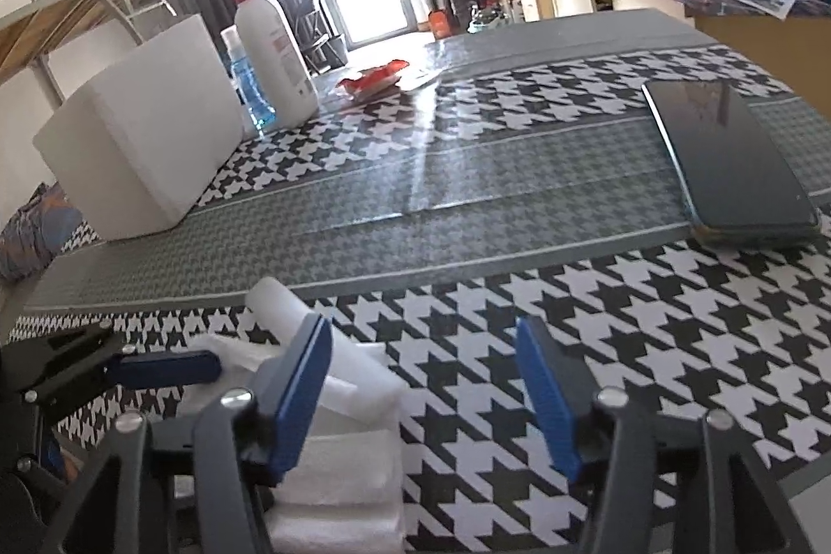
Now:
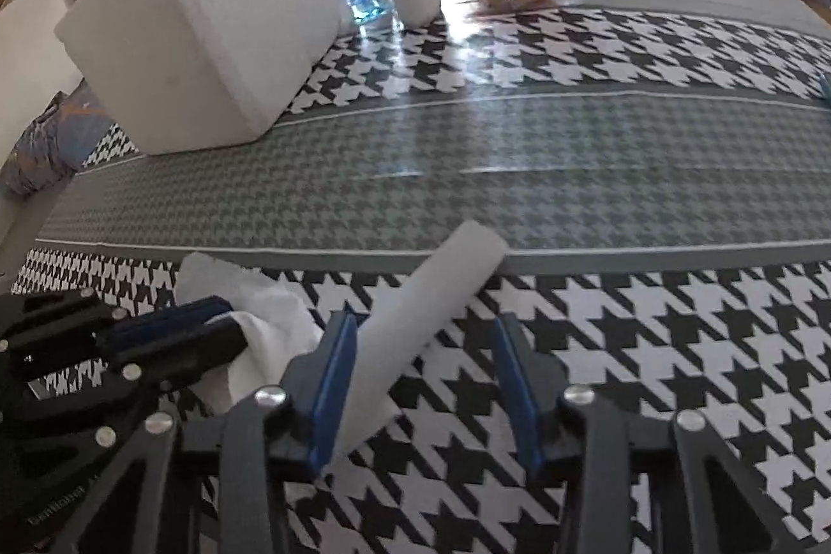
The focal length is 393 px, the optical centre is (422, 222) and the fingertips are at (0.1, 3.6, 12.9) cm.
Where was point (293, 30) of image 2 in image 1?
[198, 143]
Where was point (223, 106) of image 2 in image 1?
[148, 204]
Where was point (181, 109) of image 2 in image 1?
[123, 206]
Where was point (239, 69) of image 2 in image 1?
[156, 178]
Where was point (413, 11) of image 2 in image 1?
[288, 117]
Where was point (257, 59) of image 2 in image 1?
[169, 169]
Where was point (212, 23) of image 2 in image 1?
[134, 145]
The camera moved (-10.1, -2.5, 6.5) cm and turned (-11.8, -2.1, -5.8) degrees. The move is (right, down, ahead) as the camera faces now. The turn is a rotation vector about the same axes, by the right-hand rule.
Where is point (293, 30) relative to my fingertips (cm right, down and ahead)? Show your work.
In image 1: (198, 143)
Lens distortion: too large to triangulate
Depth ≈ 26.1 cm
Right of the camera ≈ -9.8 cm
Down from the camera ≈ -14.6 cm
Offset = (right, down, depth) - fingertips = (-9.8, -14.6, 26.1) - (0.1, 3.6, 12.9) = (-9.9, -18.2, 13.2) cm
Between the fingers? no
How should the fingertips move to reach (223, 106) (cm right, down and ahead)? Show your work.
In image 1: (148, 204)
Lens distortion: too large to triangulate
Depth ≈ 22.3 cm
Right of the camera ≈ -12.9 cm
Down from the camera ≈ -7.5 cm
Offset = (right, down, depth) - fingertips = (-12.9, -7.5, 22.3) - (0.1, 3.6, 12.9) = (-13.0, -11.1, 9.4) cm
Between the fingers? no
